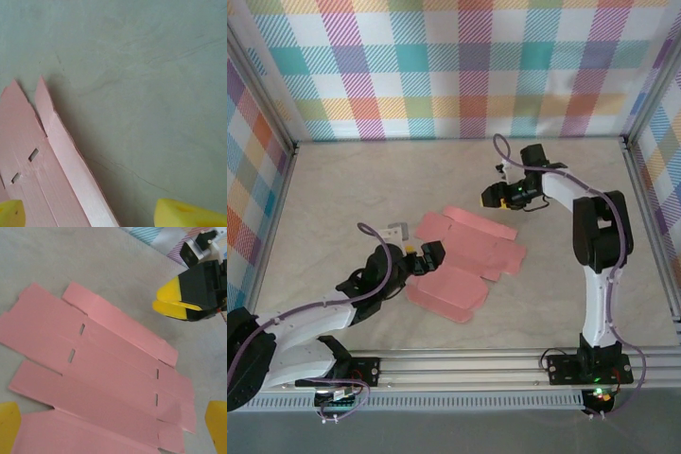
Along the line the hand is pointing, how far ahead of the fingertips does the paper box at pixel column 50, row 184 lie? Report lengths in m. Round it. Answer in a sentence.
Along the tool axis, the paper box at pixel column 50, row 184 sits beyond the tool tip by 0.09 metres.
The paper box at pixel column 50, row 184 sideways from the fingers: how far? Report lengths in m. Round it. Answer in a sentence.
To be in line with the paper box at pixel column 50, row 184, the fingertips should slide 0.03 metres to the left.
